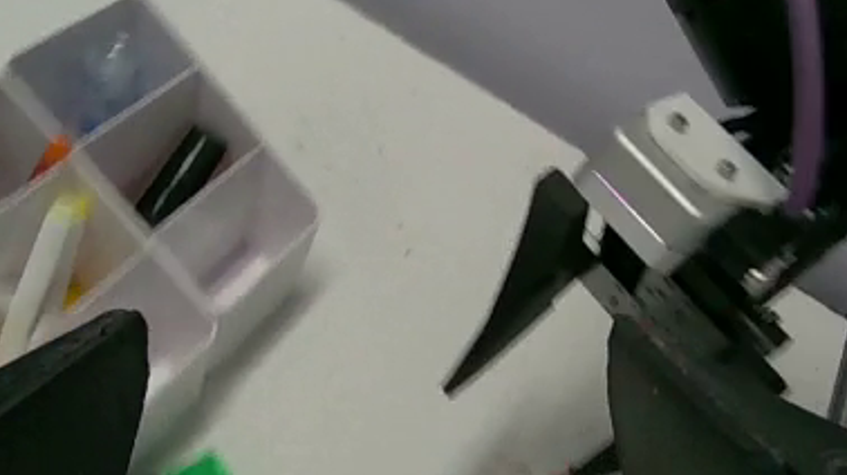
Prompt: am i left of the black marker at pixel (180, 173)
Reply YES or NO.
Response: NO

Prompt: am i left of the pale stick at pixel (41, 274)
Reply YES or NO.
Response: NO

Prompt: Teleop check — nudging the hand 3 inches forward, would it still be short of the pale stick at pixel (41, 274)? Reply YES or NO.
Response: YES

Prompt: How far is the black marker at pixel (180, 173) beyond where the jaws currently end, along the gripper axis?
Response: 255 millimeters or so.

